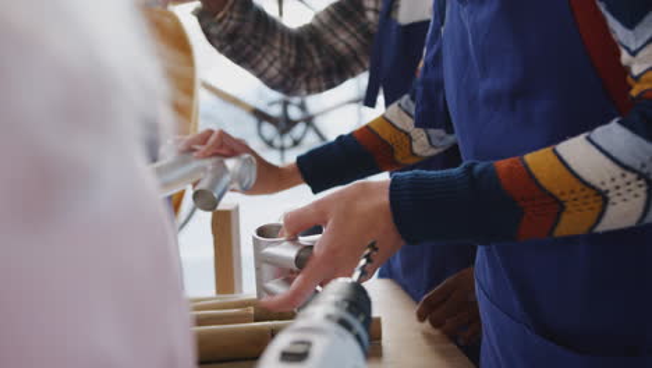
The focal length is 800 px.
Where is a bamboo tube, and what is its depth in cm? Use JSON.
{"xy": [248, 339], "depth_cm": 89.8}
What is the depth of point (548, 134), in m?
0.848
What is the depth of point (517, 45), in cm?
86.7
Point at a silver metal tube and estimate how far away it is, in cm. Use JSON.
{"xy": [206, 177], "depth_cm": 74.9}
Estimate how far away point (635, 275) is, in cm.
82.6
